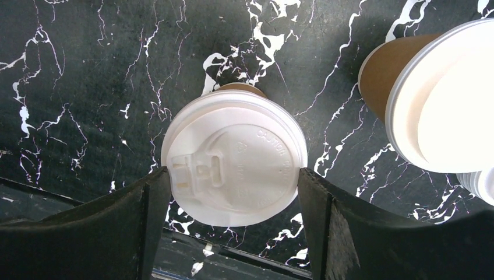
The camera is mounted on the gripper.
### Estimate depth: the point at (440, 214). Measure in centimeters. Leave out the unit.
29.5

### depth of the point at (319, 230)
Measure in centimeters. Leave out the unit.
10.5

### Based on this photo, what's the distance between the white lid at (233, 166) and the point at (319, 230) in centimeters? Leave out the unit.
5.7

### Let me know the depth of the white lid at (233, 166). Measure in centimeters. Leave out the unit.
14.1

